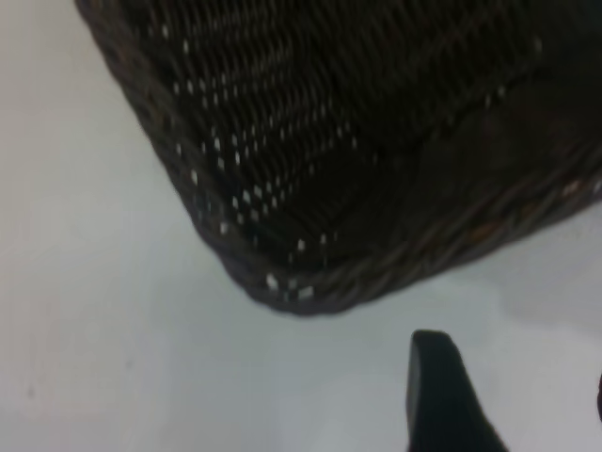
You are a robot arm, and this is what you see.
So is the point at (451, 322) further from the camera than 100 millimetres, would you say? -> yes
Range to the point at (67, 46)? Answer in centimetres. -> 32.7 centimetres
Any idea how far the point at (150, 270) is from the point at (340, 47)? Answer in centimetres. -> 16.8 centimetres
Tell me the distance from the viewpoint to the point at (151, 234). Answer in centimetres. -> 33.1 centimetres
